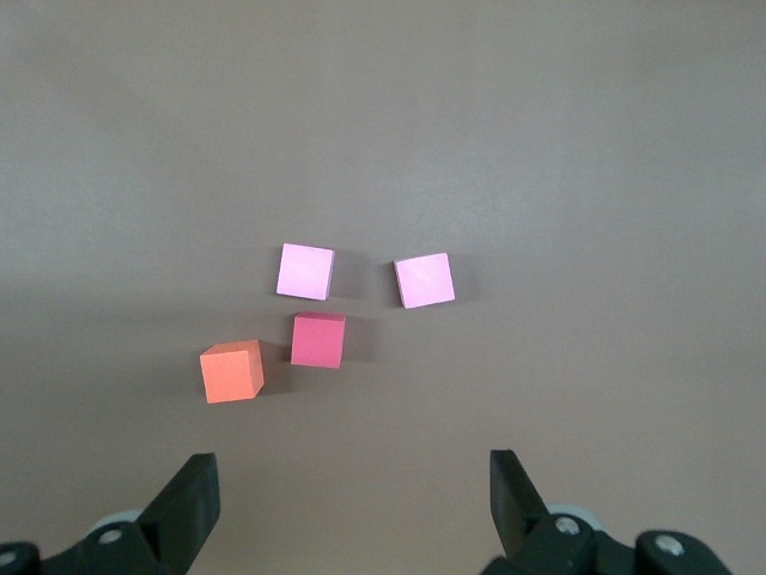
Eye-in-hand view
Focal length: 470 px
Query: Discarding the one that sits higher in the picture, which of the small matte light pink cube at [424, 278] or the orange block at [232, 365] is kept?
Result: the orange block
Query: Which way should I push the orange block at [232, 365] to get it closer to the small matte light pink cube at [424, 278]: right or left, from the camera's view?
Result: right
